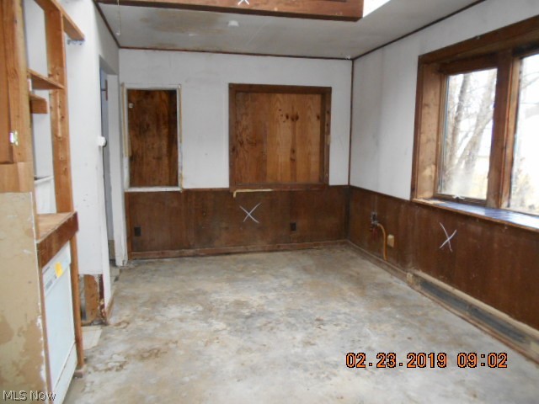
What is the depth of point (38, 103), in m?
2.157
